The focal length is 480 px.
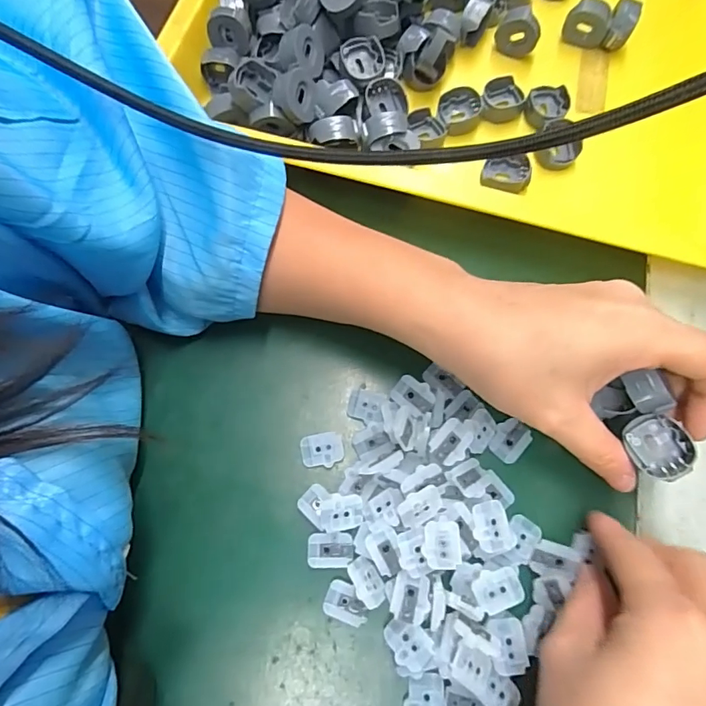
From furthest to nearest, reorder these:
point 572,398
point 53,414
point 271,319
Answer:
point 271,319
point 572,398
point 53,414

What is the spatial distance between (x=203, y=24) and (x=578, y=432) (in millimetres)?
310

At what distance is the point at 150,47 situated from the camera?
216mm

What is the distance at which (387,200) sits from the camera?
0.304 metres

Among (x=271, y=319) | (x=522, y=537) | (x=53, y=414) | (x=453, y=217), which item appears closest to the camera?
(x=53, y=414)

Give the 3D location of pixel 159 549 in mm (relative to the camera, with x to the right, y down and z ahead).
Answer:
(-93, 95, 229)

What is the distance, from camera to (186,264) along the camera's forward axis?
0.222m

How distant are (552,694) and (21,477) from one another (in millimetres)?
197

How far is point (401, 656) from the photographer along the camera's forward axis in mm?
208

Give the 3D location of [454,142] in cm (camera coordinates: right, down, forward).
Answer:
(6.7, -13.8, 31.2)

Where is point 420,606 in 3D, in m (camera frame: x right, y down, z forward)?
(0.030, 0.114, 0.213)

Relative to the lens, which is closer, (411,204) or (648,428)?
(648,428)

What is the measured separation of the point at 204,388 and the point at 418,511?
0.128 m

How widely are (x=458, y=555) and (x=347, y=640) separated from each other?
0.216 feet

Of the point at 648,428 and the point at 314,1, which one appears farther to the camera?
the point at 314,1

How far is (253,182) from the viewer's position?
21.2cm

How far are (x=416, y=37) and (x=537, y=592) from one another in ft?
1.052

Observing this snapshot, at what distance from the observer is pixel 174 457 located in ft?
0.806

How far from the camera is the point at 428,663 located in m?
0.209

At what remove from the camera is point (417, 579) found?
0.220 metres

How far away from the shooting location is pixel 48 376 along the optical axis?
0.597 ft

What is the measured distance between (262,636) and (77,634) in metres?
0.079
